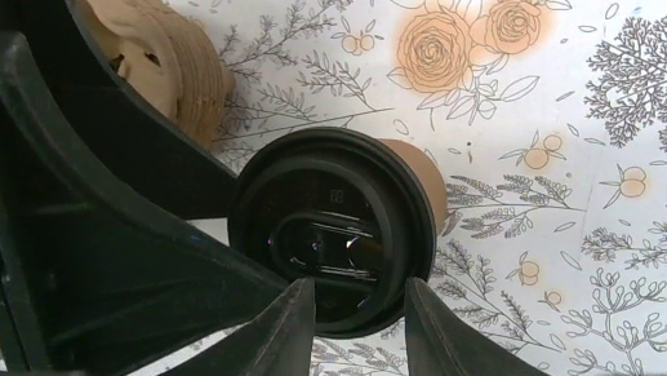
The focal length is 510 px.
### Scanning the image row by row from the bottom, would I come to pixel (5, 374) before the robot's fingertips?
Yes.

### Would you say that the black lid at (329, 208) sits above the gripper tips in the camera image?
Yes.

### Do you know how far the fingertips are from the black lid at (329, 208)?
About 2.1 inches.

